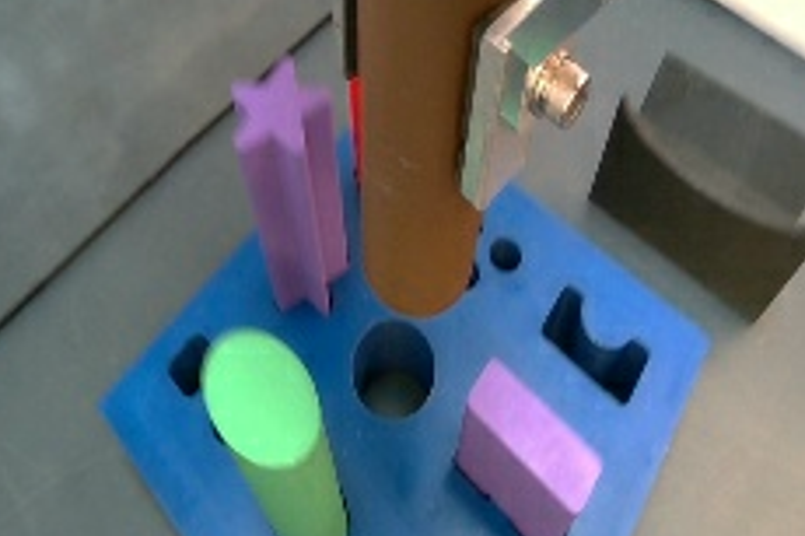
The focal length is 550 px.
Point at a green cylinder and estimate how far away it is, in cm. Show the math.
Position in the image: (274, 439)
Edges: (241, 468), (323, 421)
Size in pixels = √((323 - 241)² + (468 - 421)²) = 95 px
Actual size ≈ 2.7 cm
Depth = focal length · actual size / size in pixels = 550 · 2.7 / 95 = 15.6 cm
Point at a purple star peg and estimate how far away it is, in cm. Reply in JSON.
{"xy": [285, 180], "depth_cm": 23.9}
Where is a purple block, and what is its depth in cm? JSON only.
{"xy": [530, 453], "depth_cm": 21.3}
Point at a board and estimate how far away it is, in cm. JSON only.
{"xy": [162, 404], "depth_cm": 27.8}
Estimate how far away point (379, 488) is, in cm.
25.7
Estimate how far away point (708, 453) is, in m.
0.310
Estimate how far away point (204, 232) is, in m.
0.389
